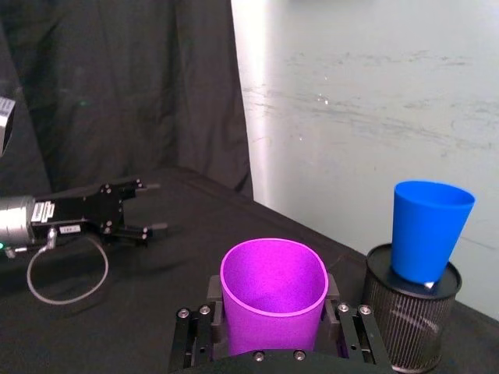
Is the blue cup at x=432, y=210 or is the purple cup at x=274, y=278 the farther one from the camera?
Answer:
I think the blue cup.
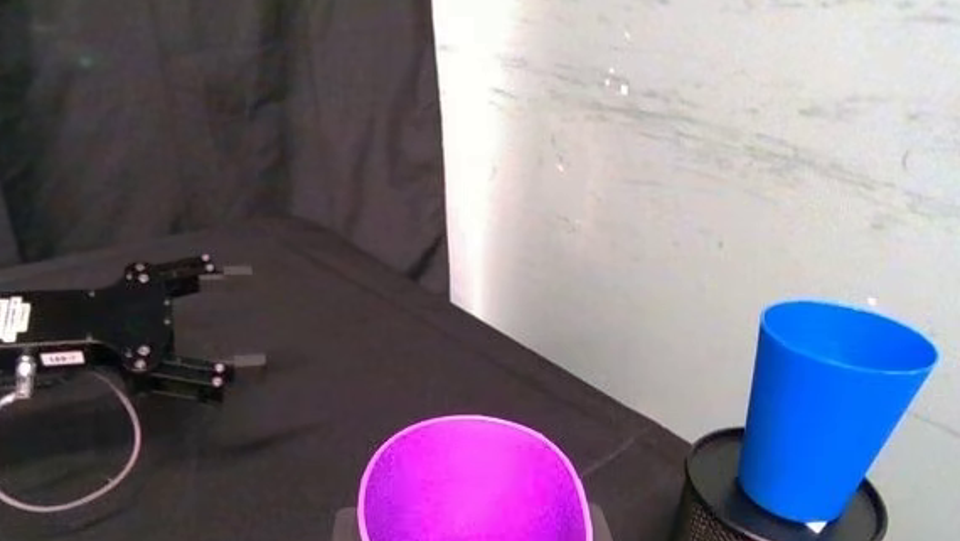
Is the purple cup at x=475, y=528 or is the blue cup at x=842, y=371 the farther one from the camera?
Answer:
I think the blue cup.
